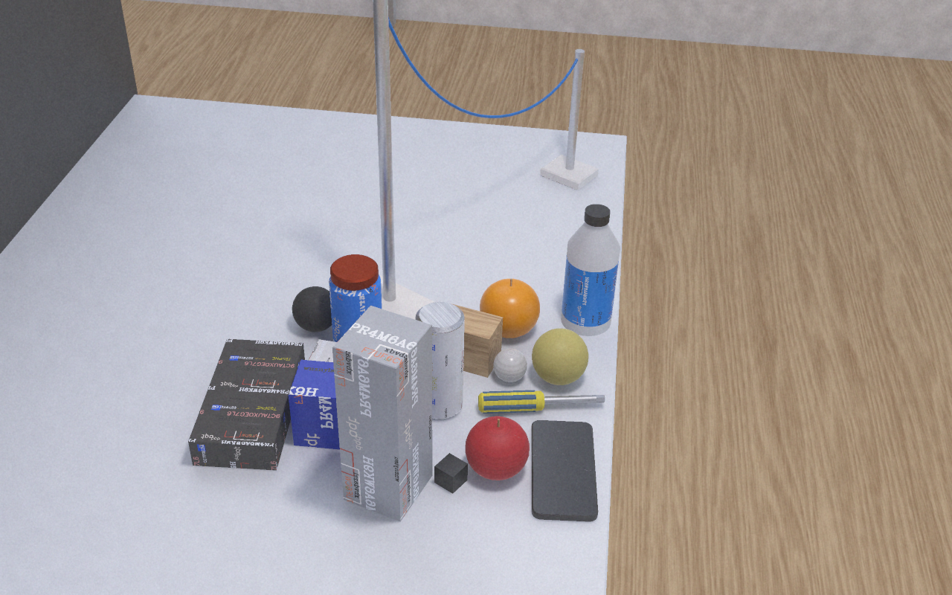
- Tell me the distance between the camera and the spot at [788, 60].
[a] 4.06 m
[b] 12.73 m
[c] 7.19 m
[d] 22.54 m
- [a] 4.06 m
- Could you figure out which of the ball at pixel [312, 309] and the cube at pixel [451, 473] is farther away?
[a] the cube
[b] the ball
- [b] the ball
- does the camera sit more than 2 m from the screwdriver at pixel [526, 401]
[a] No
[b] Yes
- [a] No
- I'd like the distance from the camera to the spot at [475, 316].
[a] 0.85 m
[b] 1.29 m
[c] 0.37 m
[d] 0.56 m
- [b] 1.29 m
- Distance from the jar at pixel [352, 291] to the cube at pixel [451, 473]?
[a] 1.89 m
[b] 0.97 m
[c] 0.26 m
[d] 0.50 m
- [c] 0.26 m
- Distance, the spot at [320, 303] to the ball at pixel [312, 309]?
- 0.01 m
